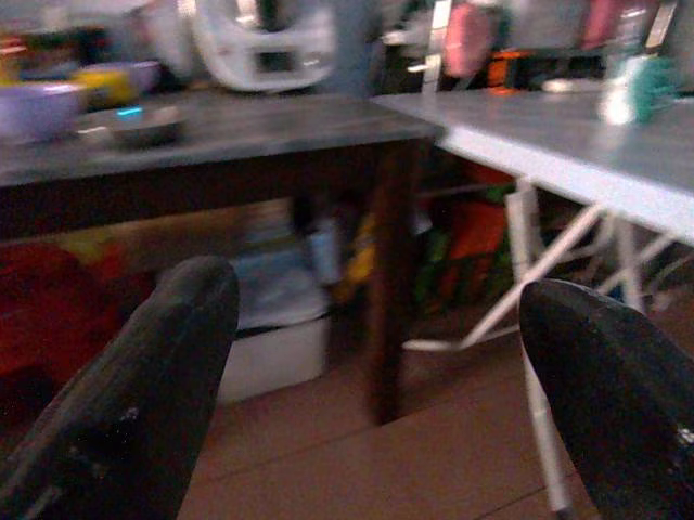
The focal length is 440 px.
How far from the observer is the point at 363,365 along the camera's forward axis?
1210 millimetres

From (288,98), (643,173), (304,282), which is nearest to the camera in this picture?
(643,173)

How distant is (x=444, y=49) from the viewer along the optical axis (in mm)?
937

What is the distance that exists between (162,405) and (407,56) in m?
1.12

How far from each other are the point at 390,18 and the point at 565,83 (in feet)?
1.44

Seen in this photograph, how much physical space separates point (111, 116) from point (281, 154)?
0.28 meters

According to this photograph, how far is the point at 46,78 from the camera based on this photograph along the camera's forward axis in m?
0.80

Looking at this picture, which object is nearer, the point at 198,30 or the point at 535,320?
the point at 535,320

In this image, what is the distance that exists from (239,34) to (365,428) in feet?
3.00

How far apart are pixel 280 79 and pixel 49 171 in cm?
51.9

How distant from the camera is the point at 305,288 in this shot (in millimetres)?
1070

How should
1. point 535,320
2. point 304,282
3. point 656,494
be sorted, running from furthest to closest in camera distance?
1. point 304,282
2. point 535,320
3. point 656,494

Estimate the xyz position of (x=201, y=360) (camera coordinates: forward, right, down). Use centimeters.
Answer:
(7.8, -2.7, 1.8)

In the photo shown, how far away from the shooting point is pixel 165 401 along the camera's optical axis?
0.07m

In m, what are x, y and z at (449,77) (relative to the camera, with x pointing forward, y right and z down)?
(0.986, 0.222, -0.409)

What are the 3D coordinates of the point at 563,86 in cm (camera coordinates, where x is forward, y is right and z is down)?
(95.5, 46.3, -37.8)

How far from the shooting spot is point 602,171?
0.48m

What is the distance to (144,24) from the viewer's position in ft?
3.25

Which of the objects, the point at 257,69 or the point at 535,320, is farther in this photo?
the point at 257,69

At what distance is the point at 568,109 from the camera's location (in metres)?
0.79

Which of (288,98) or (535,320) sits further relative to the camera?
(288,98)

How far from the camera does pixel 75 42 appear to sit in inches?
36.70

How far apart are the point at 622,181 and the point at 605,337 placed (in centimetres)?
46.4
